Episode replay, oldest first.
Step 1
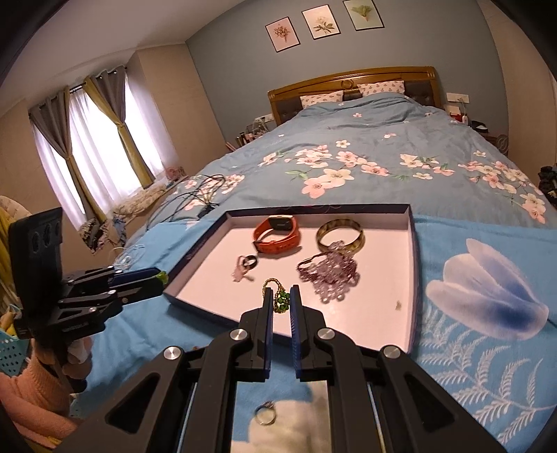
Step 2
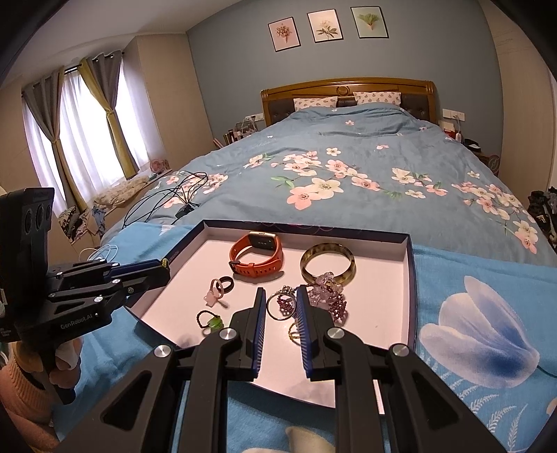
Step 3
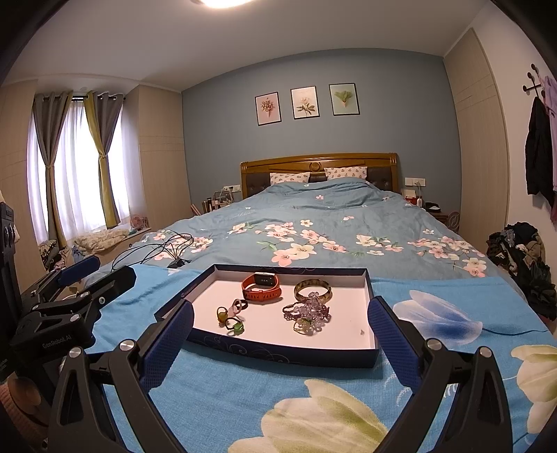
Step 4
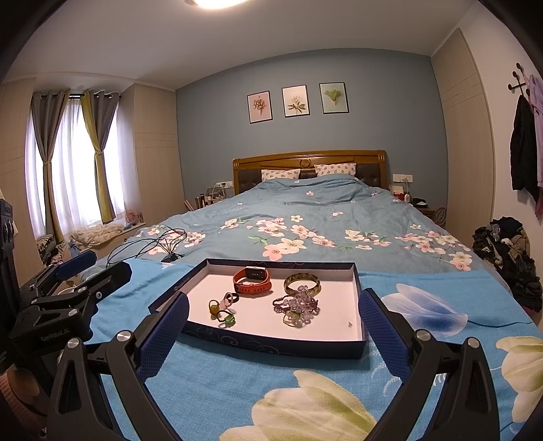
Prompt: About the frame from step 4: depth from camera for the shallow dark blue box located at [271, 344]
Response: It's roughly 21.0 centimeters from the lens.

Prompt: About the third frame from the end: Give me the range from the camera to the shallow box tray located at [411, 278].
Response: That's 17.2 centimeters.

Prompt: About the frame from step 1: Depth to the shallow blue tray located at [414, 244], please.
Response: That's 18.8 centimeters.

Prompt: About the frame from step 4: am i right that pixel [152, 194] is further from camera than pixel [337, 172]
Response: yes

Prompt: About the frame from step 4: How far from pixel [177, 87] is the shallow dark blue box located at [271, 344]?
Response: About 348.6 centimeters, straight-line.

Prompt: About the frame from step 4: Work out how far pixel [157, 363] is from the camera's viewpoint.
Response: Roughly 6.7 centimeters from the viewpoint.

